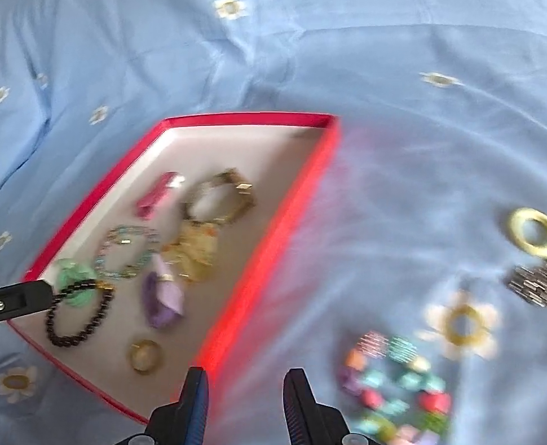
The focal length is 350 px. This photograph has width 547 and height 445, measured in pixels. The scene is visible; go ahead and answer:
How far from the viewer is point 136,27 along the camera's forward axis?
0.538 m

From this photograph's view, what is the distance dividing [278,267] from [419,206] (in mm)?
110

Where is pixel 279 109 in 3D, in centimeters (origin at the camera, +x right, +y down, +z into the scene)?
(0.9, -13.1, 38.7)

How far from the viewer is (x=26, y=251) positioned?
36.9 cm

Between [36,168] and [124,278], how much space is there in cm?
50.3

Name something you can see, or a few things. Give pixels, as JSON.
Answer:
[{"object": "gold ring", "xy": [146, 356]}, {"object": "colourful bead bracelet", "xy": [397, 392]}, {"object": "yellow ring", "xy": [536, 234]}]

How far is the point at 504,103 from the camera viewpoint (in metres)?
0.291

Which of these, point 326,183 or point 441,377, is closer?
point 441,377

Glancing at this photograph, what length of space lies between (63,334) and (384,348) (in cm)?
23.3

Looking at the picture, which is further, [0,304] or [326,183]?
[326,183]

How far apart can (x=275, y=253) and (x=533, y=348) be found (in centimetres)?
17.0

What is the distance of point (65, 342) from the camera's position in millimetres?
219

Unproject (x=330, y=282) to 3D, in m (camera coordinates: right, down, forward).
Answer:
(0.035, 0.035, 0.205)

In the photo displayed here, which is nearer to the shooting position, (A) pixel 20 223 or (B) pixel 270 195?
(B) pixel 270 195

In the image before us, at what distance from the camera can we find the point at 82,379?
0.168 m

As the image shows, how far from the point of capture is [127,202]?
0.334 meters

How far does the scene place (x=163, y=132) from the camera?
1.294 ft

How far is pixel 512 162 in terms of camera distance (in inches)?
8.97
